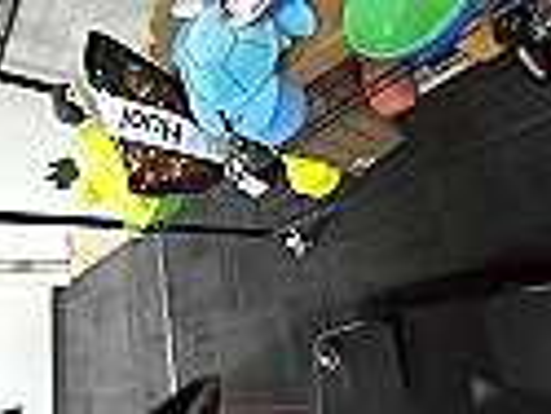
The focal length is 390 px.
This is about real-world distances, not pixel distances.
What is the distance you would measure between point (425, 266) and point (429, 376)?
1.155 feet

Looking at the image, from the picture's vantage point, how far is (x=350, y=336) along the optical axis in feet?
2.919

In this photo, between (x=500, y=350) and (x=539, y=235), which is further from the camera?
(x=539, y=235)

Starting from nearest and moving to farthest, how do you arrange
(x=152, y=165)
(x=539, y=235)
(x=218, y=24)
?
(x=218, y=24)
(x=152, y=165)
(x=539, y=235)

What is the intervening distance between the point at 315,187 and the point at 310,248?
45.4 centimetres

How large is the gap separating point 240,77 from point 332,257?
85.7cm

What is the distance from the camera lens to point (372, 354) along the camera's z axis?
839 mm

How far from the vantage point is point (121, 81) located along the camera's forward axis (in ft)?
2.110

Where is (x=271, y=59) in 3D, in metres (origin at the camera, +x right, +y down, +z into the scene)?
(-0.006, -0.205, 0.534)

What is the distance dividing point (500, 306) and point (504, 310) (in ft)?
0.033

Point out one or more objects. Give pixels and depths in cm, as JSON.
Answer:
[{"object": "dark carpet floor", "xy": [416, 222], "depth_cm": 108.6}]

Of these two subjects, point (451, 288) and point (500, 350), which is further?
point (451, 288)

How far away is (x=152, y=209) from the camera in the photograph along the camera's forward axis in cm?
81.3

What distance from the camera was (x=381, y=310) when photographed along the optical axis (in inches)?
44.52

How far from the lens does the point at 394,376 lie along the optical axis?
0.791 m

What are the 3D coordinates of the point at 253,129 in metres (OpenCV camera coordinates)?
(-0.032, -0.114, 0.569)

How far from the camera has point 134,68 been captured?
65.8 centimetres

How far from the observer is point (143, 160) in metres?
0.675
